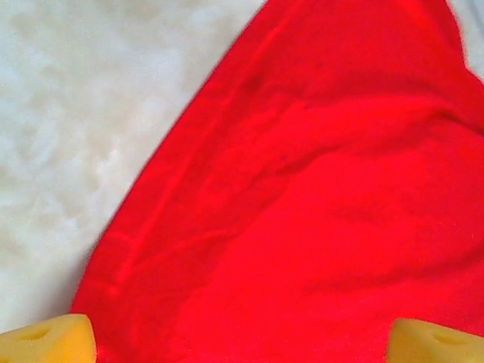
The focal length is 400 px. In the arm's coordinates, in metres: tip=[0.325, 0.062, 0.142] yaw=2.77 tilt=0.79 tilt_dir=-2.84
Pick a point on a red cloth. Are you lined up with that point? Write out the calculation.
Red cloth: at (337, 190)
Going straight down, the gripper lands at: (79, 261)
Offset right in the picture ≈ 0.187 m
Offset up in the picture ≈ 0.038 m
Picture right, in the arm's axes = (cos(yaw), sin(yaw)) = (cos(2.77), sin(2.77)) = (-0.932, 0.363)
Picture up, in the arm's axes = (-sin(yaw), cos(yaw)) = (-0.363, -0.932)
Move = offset right * picture right + offset up * picture up = 0.187 * (-0.932, 0.363) + 0.038 * (-0.363, -0.932) = (-0.188, 0.032) m
Target = tip + move = (0.325, 0.062) + (-0.188, 0.032) = (0.137, 0.094) m
Distance to move = sqrt((-0.188)^2 + 0.032^2) = 0.191 m
Lined up (within 0.02 m)? 0.191 >= 0.02, so no
